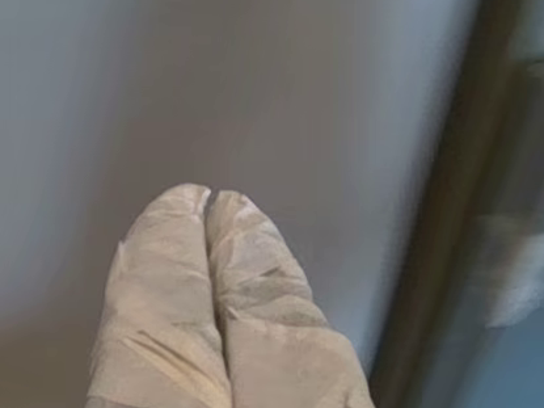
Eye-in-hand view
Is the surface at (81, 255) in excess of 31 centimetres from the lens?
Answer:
yes
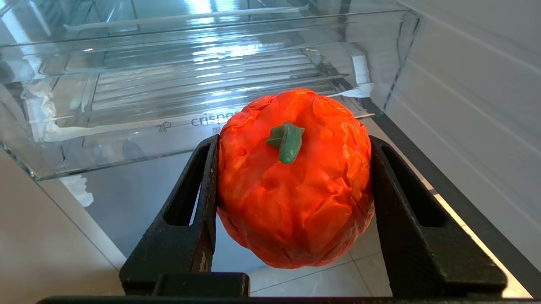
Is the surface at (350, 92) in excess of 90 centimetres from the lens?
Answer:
no
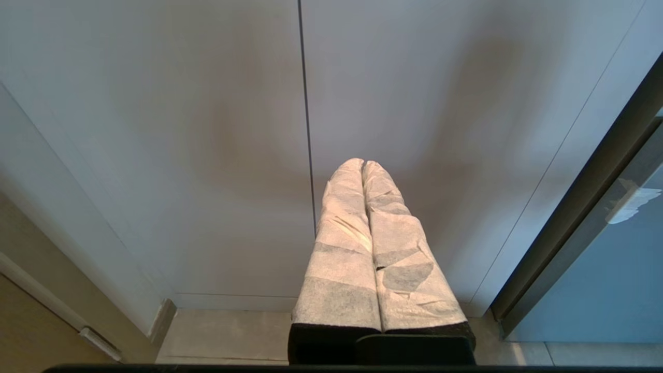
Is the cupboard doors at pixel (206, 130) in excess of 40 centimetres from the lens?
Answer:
yes
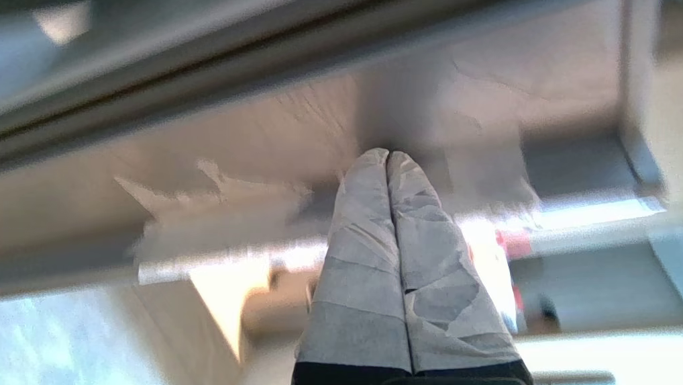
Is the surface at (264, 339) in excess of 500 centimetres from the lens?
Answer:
no
